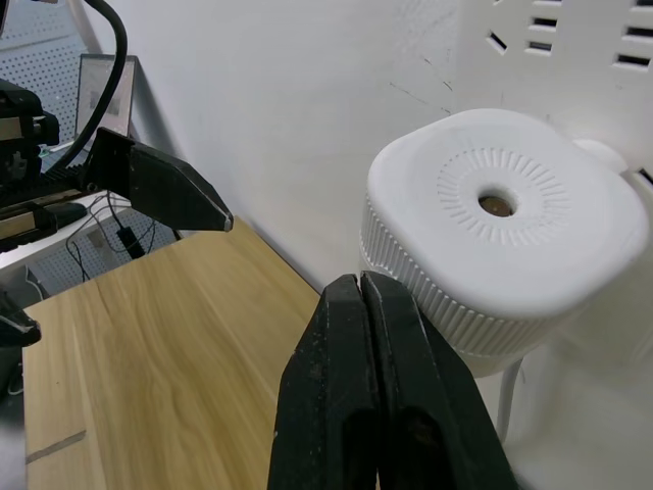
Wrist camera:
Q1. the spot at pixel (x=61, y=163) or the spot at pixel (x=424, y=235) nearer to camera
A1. Pretty sure it's the spot at pixel (x=424, y=235).

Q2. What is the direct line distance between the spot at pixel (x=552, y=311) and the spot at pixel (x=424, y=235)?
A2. Somewhere around 29 mm.

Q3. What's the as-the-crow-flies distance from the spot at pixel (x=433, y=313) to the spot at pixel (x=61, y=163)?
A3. I get 174 mm.

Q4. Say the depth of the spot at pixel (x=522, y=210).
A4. It's 93 mm away.

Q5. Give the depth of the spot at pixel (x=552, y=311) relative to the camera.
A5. Approximately 77 mm.

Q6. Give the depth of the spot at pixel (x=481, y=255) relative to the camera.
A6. Looks like 84 mm.

